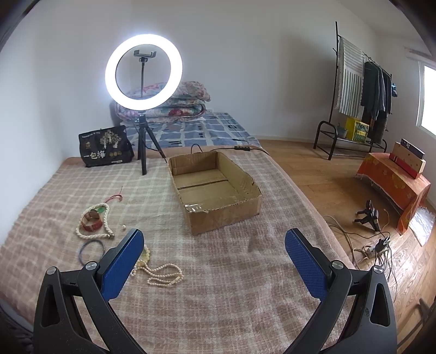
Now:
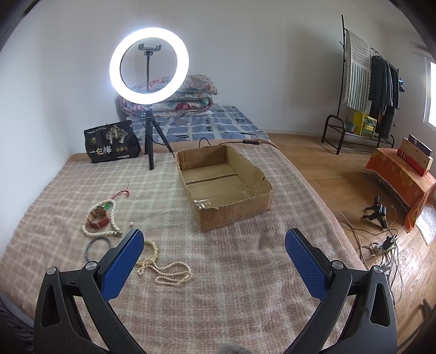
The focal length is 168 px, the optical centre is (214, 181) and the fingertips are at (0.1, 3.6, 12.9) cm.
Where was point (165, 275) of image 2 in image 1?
[157, 277]
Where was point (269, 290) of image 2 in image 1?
[258, 292]
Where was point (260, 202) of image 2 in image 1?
[249, 206]
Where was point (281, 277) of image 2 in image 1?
[270, 278]
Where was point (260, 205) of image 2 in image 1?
[249, 209]
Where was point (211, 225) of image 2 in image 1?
[202, 228]
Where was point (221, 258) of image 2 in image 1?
[211, 261]
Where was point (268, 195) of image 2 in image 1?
[256, 199]
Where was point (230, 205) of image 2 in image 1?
[219, 209]
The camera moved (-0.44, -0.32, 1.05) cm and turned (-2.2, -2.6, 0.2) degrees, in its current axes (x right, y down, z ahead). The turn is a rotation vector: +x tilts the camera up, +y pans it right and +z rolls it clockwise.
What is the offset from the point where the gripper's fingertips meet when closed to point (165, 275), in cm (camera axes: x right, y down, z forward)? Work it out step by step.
In image 1: (157, 277)
Lens distortion: too large to triangulate
Estimated depth ≈ 24.1 cm
Right of the camera ≈ -8.2 cm
Down from the camera ≈ 15.9 cm
From the fingertips = (right, down, depth) - fingertips = (-8.2, 15.9, 24.1) - (0.1, 3.6, 12.9) = (-8.3, 12.3, 11.2) cm
Would the fingertips close on that exact spot? no
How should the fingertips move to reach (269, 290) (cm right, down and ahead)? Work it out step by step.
In image 1: (258, 292)
Lens distortion: too large to triangulate
Estimated depth ≈ 21.4 cm
Right of the camera ≈ 8.7 cm
Down from the camera ≈ 17.4 cm
From the fingertips = (right, down, depth) - fingertips = (8.7, 17.4, 21.4) - (0.1, 3.6, 12.9) = (8.6, 13.8, 8.5) cm
Would the fingertips close on that exact spot? no
